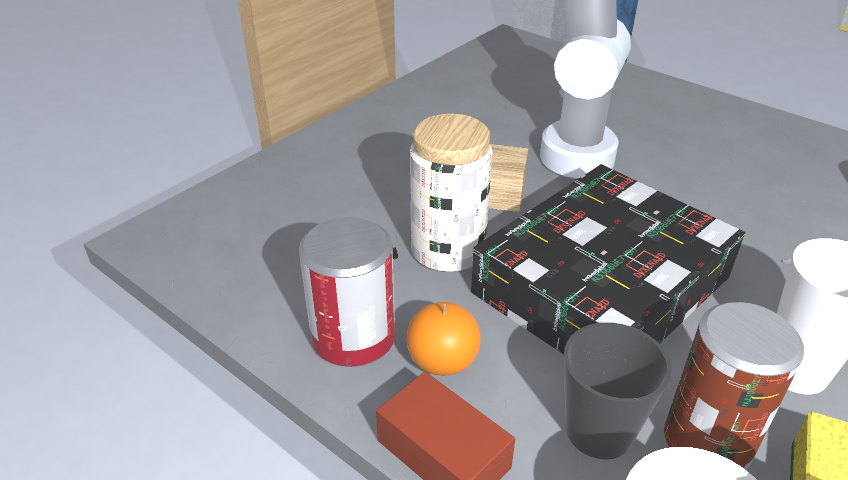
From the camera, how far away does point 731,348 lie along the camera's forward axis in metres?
0.467

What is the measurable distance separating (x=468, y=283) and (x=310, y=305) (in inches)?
6.93

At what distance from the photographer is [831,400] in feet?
1.926

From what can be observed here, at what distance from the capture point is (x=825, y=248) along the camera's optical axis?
570 millimetres

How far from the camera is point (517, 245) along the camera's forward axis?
2.133ft

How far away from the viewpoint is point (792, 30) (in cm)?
322.3

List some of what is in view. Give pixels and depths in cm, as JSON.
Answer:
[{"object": "cup", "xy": [818, 310], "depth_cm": 53.2}, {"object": "box", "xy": [604, 260], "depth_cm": 63.4}]

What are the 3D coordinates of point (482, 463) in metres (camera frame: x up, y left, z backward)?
(-0.154, -0.040, -0.496)

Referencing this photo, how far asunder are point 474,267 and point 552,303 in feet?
0.293

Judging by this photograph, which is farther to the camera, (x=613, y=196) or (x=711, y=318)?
(x=613, y=196)

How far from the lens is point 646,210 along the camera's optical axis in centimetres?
69.2

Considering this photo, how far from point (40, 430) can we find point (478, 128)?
1.351 meters

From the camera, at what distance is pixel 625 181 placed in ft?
2.395

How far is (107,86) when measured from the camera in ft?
9.151

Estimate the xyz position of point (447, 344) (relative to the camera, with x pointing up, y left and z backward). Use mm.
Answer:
(-83, -19, -571)

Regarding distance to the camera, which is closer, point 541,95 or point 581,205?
point 581,205

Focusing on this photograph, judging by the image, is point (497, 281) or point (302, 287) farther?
point (302, 287)

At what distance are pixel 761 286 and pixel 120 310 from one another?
158.7cm
